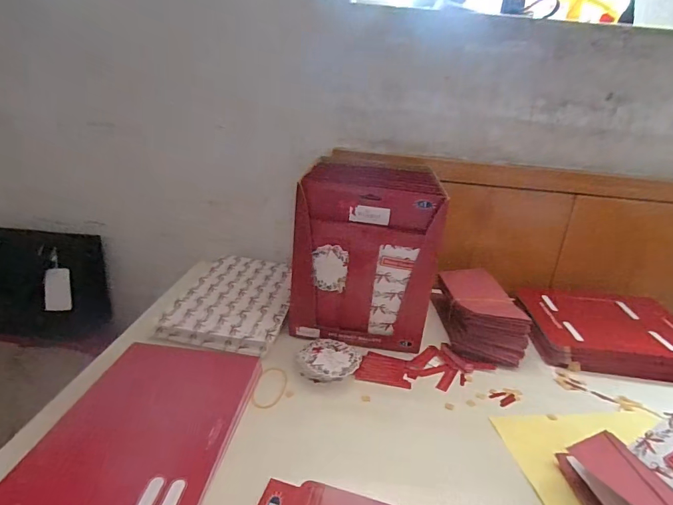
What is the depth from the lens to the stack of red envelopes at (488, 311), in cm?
67.5
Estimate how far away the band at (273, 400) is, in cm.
50.8
